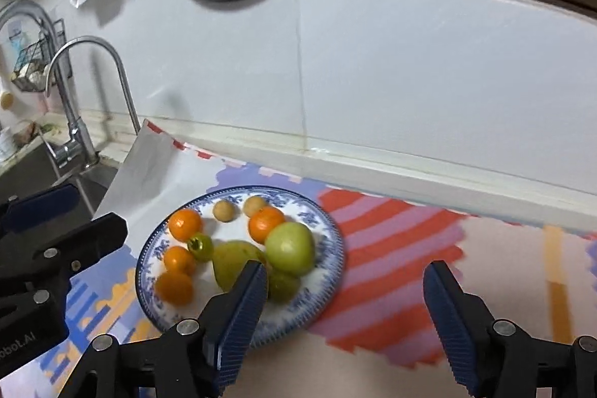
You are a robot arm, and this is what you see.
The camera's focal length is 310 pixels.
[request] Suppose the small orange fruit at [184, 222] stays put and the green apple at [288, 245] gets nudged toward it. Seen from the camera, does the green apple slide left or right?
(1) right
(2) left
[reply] 2
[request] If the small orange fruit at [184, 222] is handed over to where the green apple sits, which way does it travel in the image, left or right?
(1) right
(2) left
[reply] 1
